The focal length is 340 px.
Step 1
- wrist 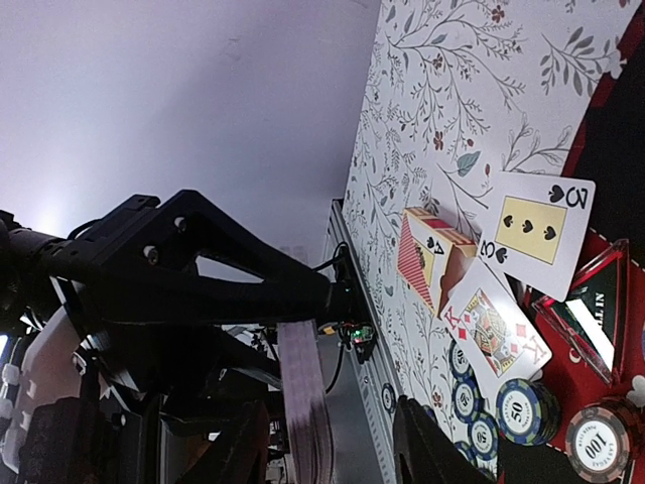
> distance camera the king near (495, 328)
8.0 inches, roughly.
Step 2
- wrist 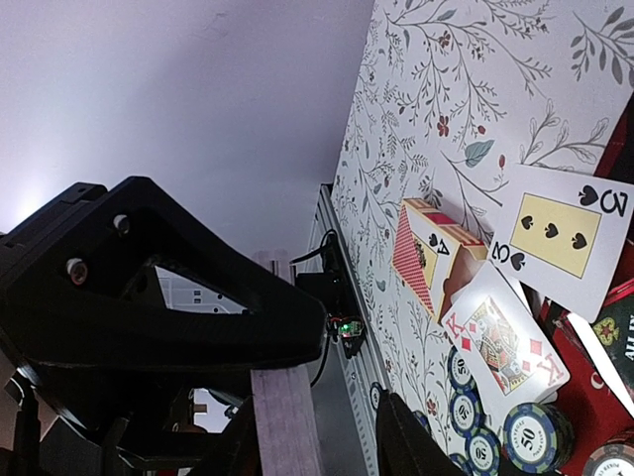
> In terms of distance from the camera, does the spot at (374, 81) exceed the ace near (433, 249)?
yep
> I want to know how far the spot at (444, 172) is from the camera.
Roughly 9.9 inches.
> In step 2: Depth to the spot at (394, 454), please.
About 2.8 inches from the camera.
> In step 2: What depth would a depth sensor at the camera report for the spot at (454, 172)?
The spot at (454, 172) sits about 9.4 inches away.
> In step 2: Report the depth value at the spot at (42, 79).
I'd say 14.8 inches.
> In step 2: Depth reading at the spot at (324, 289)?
That's 18.7 inches.
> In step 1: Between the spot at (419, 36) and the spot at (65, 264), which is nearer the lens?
The nearer one is the spot at (65, 264).
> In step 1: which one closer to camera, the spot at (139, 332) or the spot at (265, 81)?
Closer: the spot at (139, 332)
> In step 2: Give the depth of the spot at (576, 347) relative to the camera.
Around 5.0 inches.
